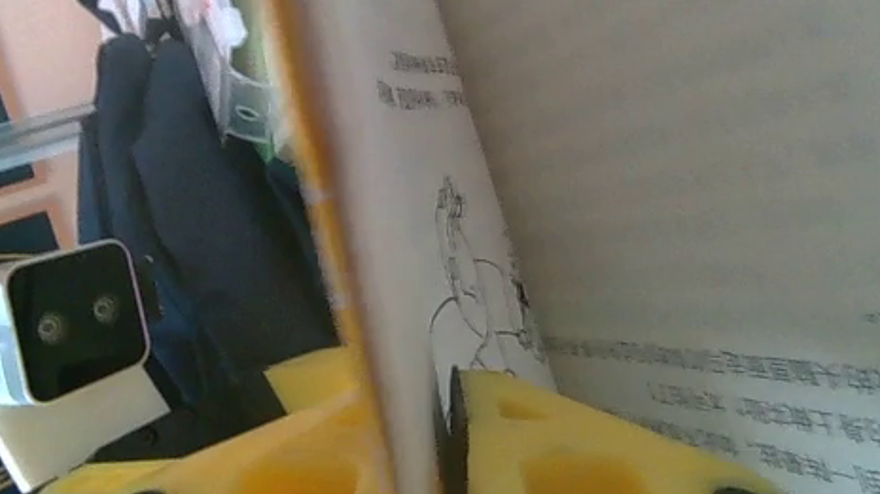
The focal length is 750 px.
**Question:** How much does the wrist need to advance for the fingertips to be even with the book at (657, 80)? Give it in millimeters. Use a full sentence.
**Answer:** Measured along the approach axis, the fingertips are short of the book at (657, 80) by 57 mm.

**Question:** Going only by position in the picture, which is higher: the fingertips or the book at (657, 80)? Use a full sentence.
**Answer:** The book at (657, 80) is higher in the picture.

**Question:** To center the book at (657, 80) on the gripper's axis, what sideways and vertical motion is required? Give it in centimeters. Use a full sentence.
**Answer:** The sideways and vertical offset from the gripper's axis to the book at (657, 80) is 4.0 cm to the right and 2.1 cm up.

